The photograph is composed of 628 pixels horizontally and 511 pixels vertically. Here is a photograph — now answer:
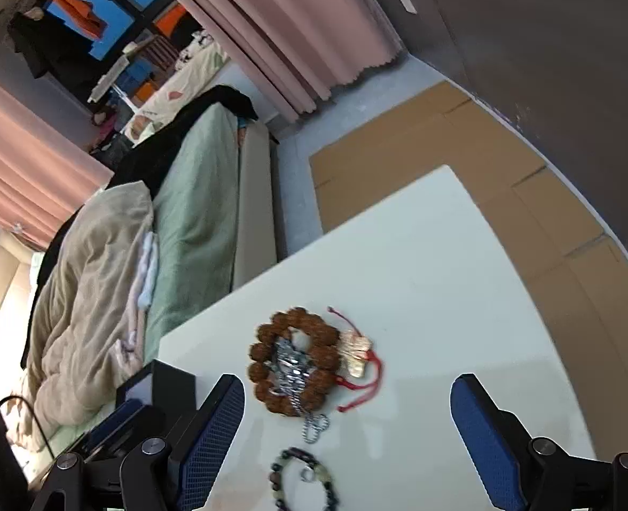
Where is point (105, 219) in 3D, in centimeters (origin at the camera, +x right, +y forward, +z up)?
(-50.6, 68.1, 9.9)

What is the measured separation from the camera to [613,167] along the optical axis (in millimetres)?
404

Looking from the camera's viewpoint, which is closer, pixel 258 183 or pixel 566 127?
pixel 566 127

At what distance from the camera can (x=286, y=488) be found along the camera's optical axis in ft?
0.69

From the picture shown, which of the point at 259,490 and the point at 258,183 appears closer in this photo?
the point at 259,490

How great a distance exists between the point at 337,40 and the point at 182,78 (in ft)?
2.61

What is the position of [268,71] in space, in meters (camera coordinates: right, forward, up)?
(-0.229, 1.375, 0.869)

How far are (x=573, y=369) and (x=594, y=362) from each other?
4.4 centimetres

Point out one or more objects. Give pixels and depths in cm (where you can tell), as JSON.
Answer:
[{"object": "red cord charm", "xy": [362, 353]}, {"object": "brown bracelet", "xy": [292, 358]}, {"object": "bead bracelet", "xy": [305, 493]}, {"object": "box", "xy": [169, 385], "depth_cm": 30.8}]

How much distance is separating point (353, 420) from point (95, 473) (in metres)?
0.19

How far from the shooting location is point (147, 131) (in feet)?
4.39

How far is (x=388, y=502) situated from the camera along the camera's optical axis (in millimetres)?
163

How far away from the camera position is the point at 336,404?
0.23 meters

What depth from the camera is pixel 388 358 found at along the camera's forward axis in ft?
0.73

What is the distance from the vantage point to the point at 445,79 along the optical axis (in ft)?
3.76

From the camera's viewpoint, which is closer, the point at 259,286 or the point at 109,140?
the point at 259,286

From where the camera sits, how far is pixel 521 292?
182 millimetres

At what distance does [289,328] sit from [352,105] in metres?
1.42
